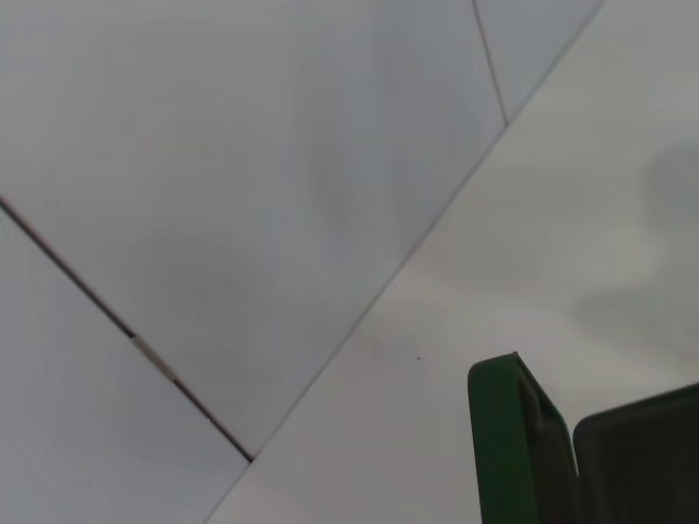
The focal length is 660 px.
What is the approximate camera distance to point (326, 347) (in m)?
0.524

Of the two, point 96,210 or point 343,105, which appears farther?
point 343,105

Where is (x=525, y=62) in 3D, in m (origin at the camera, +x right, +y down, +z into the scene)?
(0.176, -0.195, 0.644)

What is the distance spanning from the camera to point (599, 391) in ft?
1.392

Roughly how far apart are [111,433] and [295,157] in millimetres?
209

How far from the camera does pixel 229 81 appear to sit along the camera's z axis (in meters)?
0.399

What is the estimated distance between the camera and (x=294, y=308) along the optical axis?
0.485 metres

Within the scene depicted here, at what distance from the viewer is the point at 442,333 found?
507mm

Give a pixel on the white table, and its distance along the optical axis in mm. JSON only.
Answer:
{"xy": [524, 274], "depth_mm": 514}

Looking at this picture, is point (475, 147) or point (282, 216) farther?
point (475, 147)

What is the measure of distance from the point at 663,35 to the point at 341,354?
0.443 meters

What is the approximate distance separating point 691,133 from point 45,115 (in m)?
0.482

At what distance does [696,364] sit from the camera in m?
0.412

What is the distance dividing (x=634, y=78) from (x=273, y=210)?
15.21 inches

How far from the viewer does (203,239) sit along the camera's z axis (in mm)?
412

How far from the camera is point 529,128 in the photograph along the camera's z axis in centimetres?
63.4

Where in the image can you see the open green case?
(513,448)

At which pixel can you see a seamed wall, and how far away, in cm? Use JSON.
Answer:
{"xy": [220, 164], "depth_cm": 40.7}

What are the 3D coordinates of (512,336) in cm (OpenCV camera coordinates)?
(12.2, 5.2, 47.9)

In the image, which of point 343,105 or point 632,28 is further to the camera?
point 632,28
